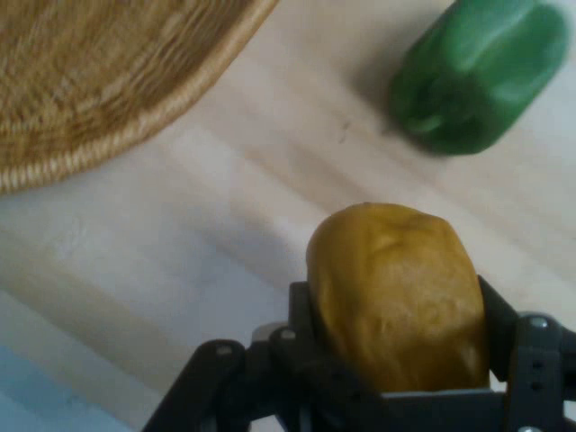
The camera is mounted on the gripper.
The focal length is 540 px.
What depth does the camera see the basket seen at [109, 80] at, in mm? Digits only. 253
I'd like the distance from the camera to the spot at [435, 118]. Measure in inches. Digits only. 10.2
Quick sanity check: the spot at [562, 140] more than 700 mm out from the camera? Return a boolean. false
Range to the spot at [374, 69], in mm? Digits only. 281
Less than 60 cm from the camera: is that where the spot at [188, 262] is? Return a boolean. true
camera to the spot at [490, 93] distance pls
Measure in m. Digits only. 0.230
